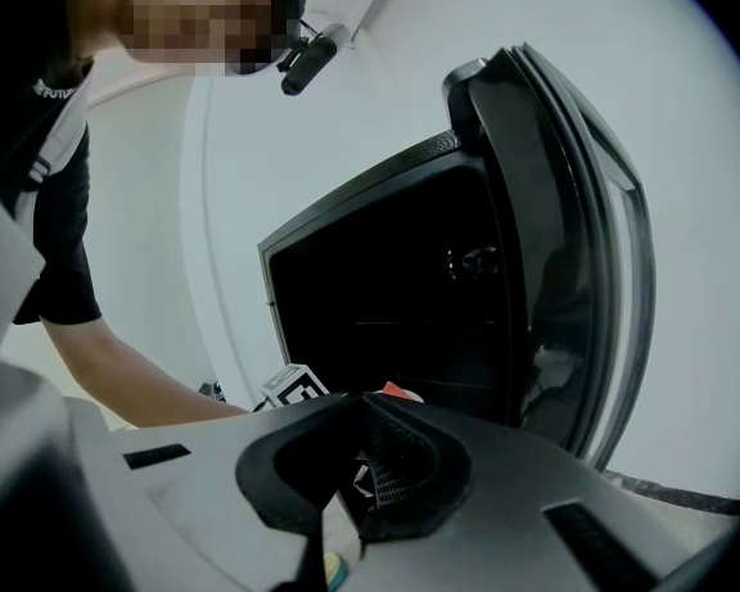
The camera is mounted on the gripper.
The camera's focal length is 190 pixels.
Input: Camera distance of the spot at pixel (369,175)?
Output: Roughly 0.162 metres
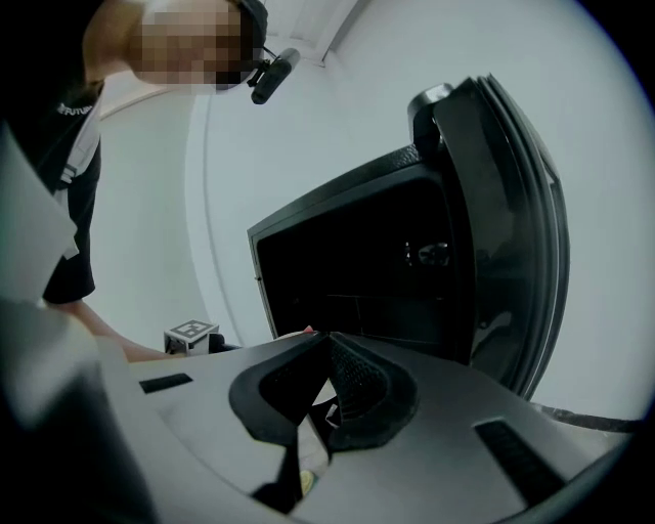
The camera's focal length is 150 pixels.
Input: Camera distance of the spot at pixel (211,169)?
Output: Roughly 0.604 metres
